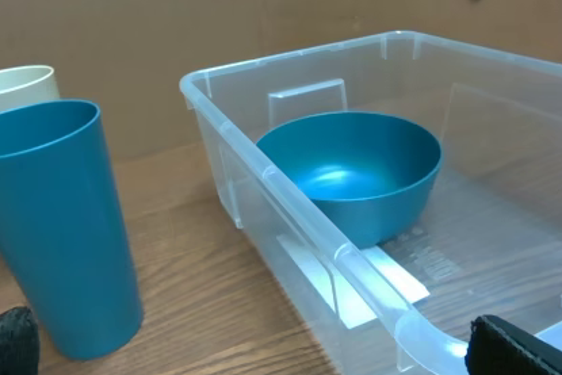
Along where the gripper points, the separation between its tips and the dark blue tall cup seen at column 27, row 159 is 13.8 centimetres.
From the fingertips, the distance to the blue bowl seen at column 358, row 159 comes to 39.0 centimetres.
The separation between the fingertips and the container seen at column 545, row 243 measures 36.1 centimetres.
With the gripper as reference, the dark blue tall cup seen at column 27, row 159 sits to the left.
